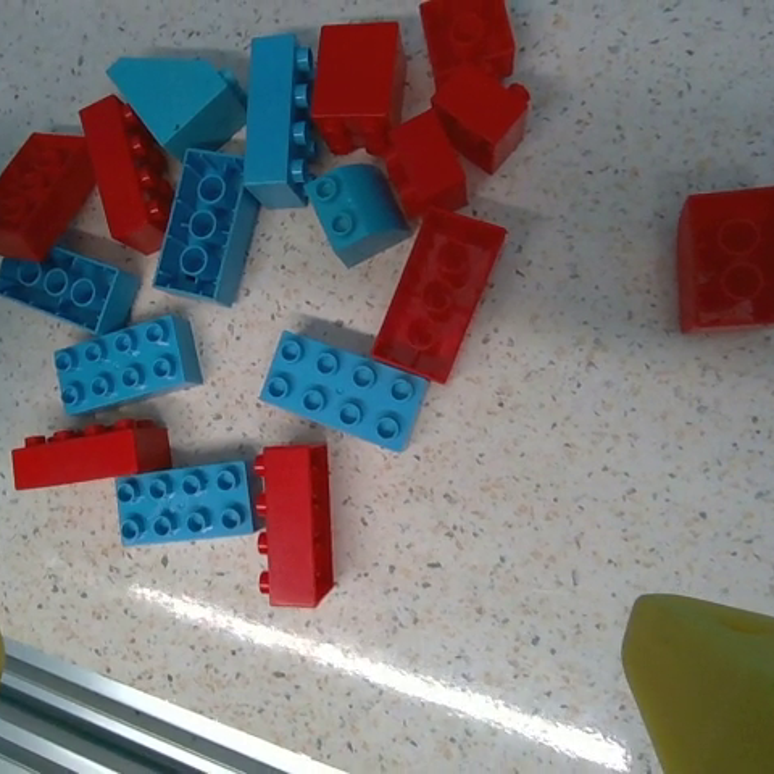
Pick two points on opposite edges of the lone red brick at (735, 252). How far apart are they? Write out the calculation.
Actual span: about 4.8 cm
Endpoints: (730, 190), (741, 327)
Apparent span = sqrt((741 - 730)^2 + (327 - 190)^2) = 137 px
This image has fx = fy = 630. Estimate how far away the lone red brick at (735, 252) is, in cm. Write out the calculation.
Depth = focal length * actual span / apparent span = 630 * 4.8 / 137 = 22.1 cm
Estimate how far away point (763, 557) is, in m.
0.23
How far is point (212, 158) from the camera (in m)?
0.28
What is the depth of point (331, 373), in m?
0.25
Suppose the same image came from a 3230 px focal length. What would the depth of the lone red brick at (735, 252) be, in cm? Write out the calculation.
Depth = focal length * actual span / apparent span = 3230 * 4.8 / 137 = 113.2 cm
